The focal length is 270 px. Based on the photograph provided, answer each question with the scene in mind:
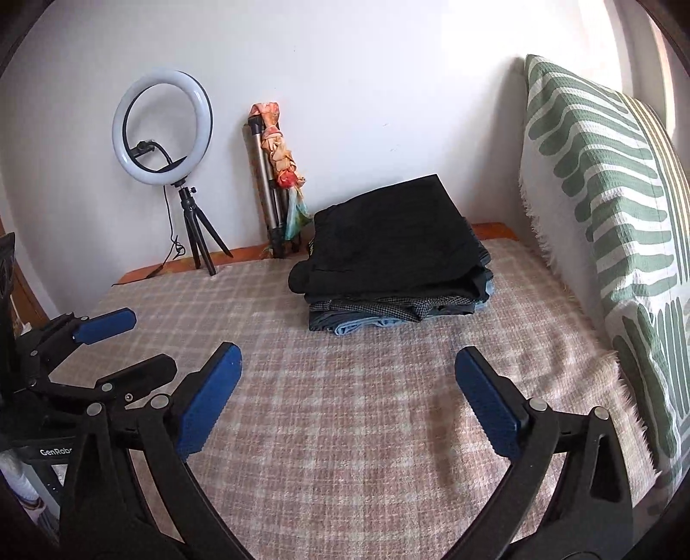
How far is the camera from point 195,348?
1.195 ft

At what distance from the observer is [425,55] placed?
1.207 feet

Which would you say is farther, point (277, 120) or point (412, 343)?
point (277, 120)

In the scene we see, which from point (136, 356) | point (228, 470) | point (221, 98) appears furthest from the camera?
point (221, 98)

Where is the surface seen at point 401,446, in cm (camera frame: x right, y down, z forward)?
(5.4, 17.2, 21.6)

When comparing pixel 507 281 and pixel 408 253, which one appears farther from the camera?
pixel 507 281

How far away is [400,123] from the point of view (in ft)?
1.504

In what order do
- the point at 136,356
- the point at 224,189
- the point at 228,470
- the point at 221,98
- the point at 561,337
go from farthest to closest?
1. the point at 224,189
2. the point at 221,98
3. the point at 136,356
4. the point at 561,337
5. the point at 228,470

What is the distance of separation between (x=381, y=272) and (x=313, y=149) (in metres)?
0.329

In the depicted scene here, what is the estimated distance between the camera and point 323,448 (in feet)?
0.741

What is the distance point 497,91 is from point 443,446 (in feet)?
2.022

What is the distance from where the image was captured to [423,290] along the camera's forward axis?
29.4 cm

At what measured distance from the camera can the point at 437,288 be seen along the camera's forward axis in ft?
0.950

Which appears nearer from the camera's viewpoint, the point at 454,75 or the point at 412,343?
the point at 412,343

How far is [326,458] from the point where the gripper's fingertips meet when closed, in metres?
0.173

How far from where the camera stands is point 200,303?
0.460 m

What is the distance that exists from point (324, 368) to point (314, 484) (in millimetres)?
146

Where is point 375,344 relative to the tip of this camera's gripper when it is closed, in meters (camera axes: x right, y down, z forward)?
(0.037, 0.056, 0.204)

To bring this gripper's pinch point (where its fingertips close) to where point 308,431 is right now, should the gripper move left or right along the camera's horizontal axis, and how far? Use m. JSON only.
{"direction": "left", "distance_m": 0.041}

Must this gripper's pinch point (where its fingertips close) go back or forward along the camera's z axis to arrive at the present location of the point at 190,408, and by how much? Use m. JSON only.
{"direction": "back", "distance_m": 0.066}

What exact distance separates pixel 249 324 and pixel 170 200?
1.424 ft

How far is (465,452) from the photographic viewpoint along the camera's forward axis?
19.2 cm

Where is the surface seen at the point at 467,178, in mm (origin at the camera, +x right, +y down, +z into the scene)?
(264, -206, 514)

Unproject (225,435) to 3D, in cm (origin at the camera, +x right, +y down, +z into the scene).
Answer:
(-14.0, 18.9, 24.1)

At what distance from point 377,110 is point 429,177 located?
173 mm

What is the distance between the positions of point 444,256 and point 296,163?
1.212ft

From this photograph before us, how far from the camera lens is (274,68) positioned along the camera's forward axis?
39.0 centimetres
